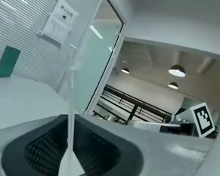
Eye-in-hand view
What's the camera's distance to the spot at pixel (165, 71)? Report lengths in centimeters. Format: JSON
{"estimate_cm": 569}
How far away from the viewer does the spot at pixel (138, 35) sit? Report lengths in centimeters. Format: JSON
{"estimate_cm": 223}
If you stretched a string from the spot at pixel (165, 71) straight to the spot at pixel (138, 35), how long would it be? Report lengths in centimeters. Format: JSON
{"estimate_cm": 407}
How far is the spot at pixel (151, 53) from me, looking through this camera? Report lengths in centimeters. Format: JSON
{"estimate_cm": 516}
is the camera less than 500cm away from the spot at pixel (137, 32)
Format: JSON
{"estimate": true}
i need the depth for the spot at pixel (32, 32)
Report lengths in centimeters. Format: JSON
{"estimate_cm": 84}
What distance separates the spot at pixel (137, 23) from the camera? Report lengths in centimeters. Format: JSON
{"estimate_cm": 228}
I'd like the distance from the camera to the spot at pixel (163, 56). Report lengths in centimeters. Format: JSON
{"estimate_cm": 515}
